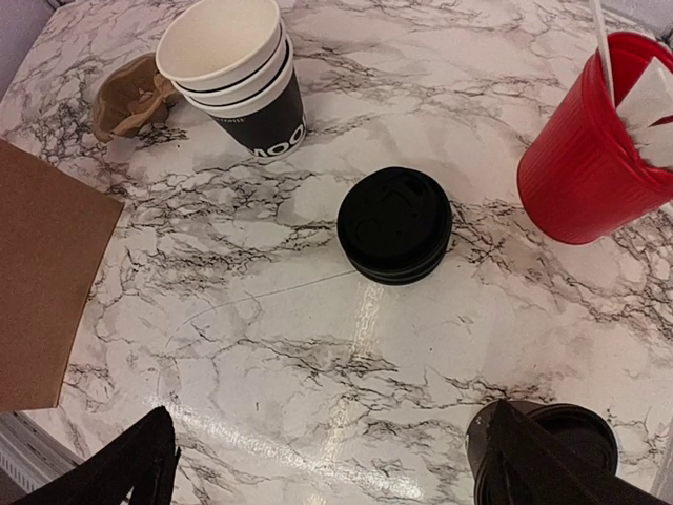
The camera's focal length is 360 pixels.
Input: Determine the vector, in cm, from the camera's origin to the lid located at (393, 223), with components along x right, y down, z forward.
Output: (4.7, -1.9, 25.8)
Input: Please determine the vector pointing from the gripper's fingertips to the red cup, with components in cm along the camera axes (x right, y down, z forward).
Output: (16.5, -9.6, 9.7)
